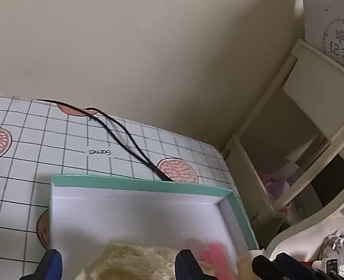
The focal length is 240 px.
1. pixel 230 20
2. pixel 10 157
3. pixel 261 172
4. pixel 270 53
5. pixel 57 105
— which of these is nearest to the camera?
pixel 10 157

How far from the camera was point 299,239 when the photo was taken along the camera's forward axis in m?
0.29

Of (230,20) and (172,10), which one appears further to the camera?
(230,20)

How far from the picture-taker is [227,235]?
0.28 m

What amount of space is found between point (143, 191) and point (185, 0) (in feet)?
1.01

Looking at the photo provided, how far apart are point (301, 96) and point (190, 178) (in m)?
0.27

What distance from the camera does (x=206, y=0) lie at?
1.144 ft

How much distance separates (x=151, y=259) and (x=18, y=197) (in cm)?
14.5

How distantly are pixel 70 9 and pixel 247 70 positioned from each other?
13.18 inches

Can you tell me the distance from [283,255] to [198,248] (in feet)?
0.32

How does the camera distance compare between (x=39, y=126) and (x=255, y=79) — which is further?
(x=255, y=79)

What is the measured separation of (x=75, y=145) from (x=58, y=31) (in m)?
0.20

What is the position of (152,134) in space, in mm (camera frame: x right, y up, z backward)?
(-30, 8, -375)

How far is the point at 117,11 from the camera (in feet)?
1.08

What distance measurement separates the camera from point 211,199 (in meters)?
0.30

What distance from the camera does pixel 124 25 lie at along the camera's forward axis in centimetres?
34.7

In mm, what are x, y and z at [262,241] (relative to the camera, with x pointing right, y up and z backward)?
(180, -178, -397)

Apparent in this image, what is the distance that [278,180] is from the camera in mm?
516

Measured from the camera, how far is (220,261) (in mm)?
215

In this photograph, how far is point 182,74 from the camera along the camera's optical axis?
1.412 feet

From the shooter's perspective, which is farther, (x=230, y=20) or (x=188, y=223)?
(x=230, y=20)

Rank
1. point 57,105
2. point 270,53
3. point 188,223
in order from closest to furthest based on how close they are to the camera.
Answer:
point 188,223 < point 57,105 < point 270,53

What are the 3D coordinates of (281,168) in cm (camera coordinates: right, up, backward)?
(33.0, -6.6, -64.7)
